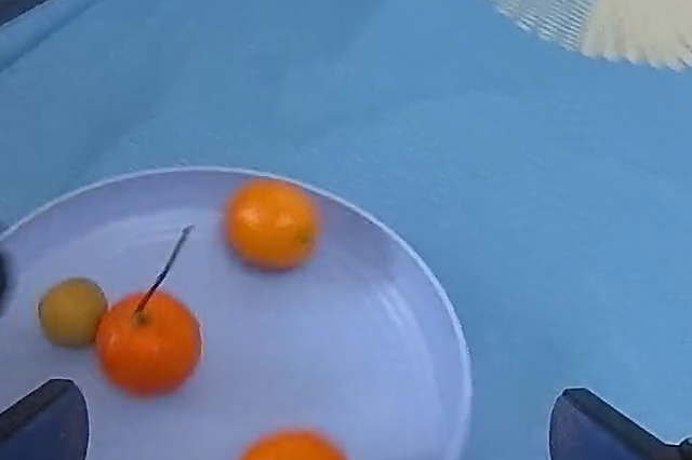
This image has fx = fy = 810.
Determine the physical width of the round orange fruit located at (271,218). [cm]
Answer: 3.6 cm.
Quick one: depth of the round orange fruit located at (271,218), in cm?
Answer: 31.0 cm.
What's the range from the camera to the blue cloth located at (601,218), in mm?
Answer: 357 mm.
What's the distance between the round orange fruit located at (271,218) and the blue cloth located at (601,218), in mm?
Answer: 155 mm.
